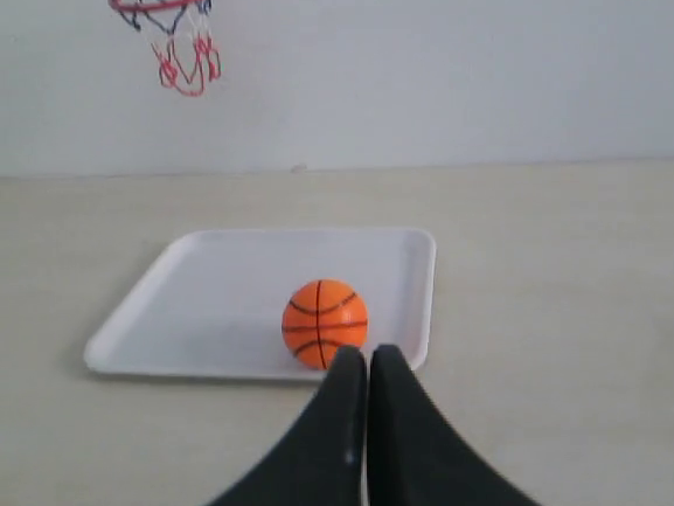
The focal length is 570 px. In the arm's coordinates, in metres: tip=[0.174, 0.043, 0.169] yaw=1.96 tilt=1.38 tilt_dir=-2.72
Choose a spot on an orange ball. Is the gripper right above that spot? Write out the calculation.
Orange ball: pixel (325, 317)
Going straight down, the gripper lands: below the image
Offset right in the image ≈ -0.048 m
Offset up in the image ≈ 0.211 m
Image right, in the arm's axes = (cos(yaw), sin(yaw)) = (cos(1.96), sin(1.96)) = (-0.379, 0.925)
Image up, in the arm's axes = (-sin(yaw), cos(yaw)) = (-0.925, -0.379)
Move = offset right · image right + offset up · image up = -0.048 · (-0.379, 0.925) + 0.211 · (-0.925, -0.379) = (-0.177, -0.124) m
Target = tip + move = (0.174, 0.043) + (-0.177, -0.124) = (-0.003, -0.081) m
Distance to move = √((-0.177)² + (-0.124)²) = 0.216 m
Lined up (within 0.02 m)? 0.216 ≥ 0.02, so no
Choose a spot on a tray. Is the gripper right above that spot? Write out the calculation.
Tray: pixel (201, 316)
Going straight down, the gripper lands: below the image
Offset right in the image ≈ -0.166 m
Offset up in the image ≈ 0.290 m
Image right, in the arm's axes = (cos(yaw), sin(yaw)) = (cos(1.96), sin(1.96)) = (-0.379, 0.925)
Image up, in the arm's axes = (-sin(yaw), cos(yaw)) = (-0.925, -0.379)
Move = offset right · image right + offset up · image up = -0.166 · (-0.379, 0.925) + 0.290 · (-0.925, -0.379) = (-0.205, -0.263) m
Target = tip + move = (0.174, 0.043) + (-0.205, -0.263) = (-0.031, -0.220) m
Distance to move = √((-0.205)² + (-0.263)²) = 0.333 m
Lined up (within 0.02 m)? 0.333 ≥ 0.02, so no
